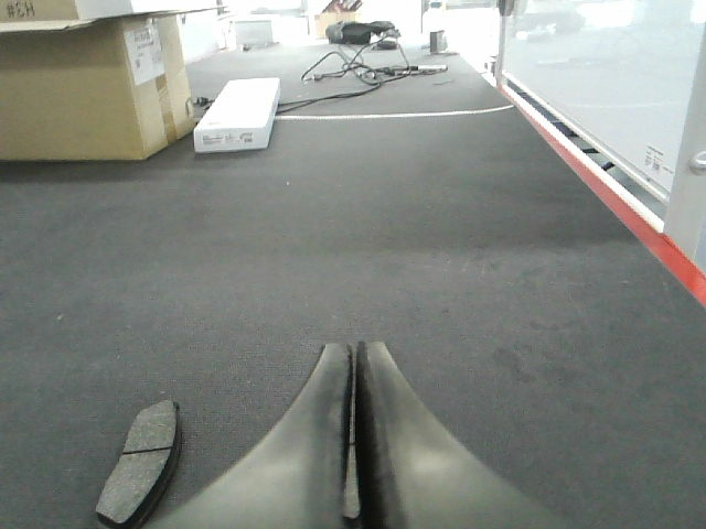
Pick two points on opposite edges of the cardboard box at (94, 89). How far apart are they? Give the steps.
Actual size ~ 24.4 cm
Edges: (93, 23), (97, 159)
Size in pixels = sqrt((97 - 93)**2 + (159 - 23)**2) = 136 px
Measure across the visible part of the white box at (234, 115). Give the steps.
Actual size ~ 14.9 cm
Edges: (204, 115), (274, 115)
Size in pixels = 274 - 204 = 70 px
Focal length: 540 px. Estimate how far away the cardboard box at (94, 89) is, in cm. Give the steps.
Distance from the camera = focal length * actual size / size in pixels = 540 * 24.4 / 136 = 96.9 cm
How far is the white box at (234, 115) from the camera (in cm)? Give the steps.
Distance from the camera = focal length * actual size / size in pixels = 540 * 14.9 / 70 = 114.9 cm
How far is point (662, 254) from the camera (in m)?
0.595
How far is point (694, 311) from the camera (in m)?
0.491
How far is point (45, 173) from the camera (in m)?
1.000
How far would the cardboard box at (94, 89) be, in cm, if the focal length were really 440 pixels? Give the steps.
Distance from the camera = focal length * actual size / size in pixels = 440 * 24.4 / 136 = 78.9 cm
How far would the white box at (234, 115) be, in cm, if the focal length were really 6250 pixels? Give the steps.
Distance from the camera = focal length * actual size / size in pixels = 6250 * 14.9 / 70 = 1330.4 cm
